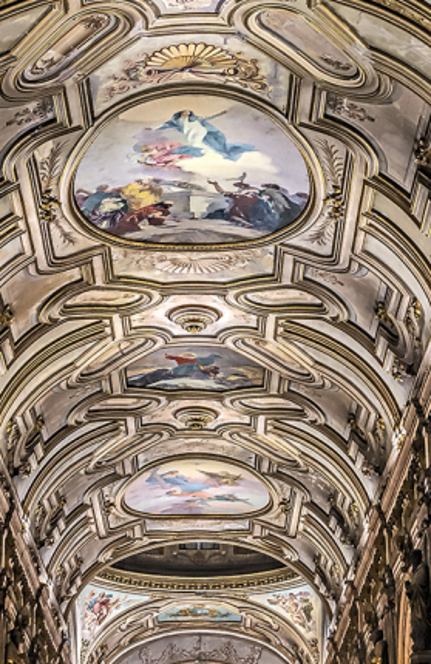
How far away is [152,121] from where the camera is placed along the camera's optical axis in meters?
22.2

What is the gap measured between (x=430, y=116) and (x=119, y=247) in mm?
7373

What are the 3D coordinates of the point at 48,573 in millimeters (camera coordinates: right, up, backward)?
(-4007, -5770, -38323)

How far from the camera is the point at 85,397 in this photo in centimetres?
3163

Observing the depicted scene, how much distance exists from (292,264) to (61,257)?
152 inches

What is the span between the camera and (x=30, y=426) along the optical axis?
1193 inches

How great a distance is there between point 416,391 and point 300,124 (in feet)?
16.7

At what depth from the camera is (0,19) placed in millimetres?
18074

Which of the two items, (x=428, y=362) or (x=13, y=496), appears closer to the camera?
(x=428, y=362)

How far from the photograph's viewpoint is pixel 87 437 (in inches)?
1319

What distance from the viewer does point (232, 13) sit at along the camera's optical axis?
19355 mm

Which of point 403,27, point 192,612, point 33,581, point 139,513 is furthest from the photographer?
point 192,612

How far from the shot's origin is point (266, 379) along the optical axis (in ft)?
103

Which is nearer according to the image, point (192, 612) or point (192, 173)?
point (192, 173)

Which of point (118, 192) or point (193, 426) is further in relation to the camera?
point (193, 426)

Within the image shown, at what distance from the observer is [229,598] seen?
48185 mm

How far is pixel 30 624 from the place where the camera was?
33904 mm

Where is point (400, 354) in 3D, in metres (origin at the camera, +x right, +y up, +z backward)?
(2.93, -0.35, -25.06)

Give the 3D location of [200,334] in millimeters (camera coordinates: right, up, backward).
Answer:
(-290, -36, -29539)

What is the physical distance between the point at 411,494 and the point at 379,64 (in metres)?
8.89

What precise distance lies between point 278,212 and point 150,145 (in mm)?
2721

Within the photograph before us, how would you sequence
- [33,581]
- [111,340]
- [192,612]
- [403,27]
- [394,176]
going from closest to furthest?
[403,27]
[394,176]
[111,340]
[33,581]
[192,612]

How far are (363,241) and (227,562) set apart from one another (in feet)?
82.5
